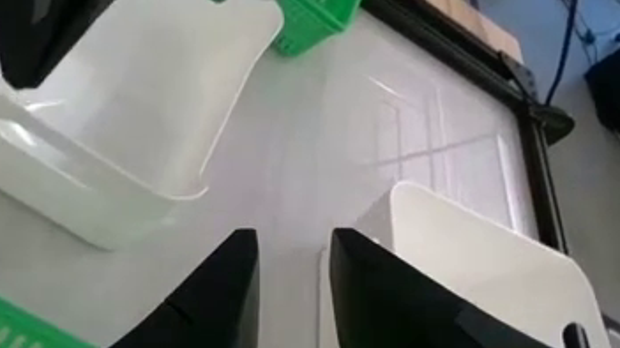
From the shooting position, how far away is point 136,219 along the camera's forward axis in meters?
0.285

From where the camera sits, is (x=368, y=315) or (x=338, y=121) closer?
(x=368, y=315)

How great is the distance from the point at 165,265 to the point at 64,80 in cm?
13.6

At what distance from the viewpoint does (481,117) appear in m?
0.668

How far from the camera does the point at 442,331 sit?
0.069 m

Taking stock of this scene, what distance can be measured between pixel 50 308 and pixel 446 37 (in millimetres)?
556

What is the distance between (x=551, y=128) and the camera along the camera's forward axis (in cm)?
73.0

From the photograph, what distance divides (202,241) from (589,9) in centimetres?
444.7

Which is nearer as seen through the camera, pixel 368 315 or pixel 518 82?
pixel 368 315

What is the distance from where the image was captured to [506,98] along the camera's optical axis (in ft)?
2.338

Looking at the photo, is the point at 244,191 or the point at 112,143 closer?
the point at 112,143

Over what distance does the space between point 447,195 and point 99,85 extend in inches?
12.94

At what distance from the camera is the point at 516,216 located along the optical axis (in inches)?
23.54

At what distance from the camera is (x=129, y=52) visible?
39.9 centimetres

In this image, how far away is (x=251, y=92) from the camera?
45.6 centimetres

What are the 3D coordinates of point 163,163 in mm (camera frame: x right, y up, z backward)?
(-96, 7, -368)

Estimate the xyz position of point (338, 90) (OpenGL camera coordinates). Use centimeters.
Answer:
(2.4, 7.6, -53.0)

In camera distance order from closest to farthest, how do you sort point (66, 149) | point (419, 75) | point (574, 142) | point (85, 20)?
point (85, 20)
point (66, 149)
point (419, 75)
point (574, 142)

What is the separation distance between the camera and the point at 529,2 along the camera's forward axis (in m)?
3.691

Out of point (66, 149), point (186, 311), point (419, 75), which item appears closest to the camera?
point (186, 311)

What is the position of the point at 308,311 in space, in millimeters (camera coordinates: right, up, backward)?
(-2, -90, -380)

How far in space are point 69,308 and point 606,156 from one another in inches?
128.90

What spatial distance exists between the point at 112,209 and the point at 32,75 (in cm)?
9.2
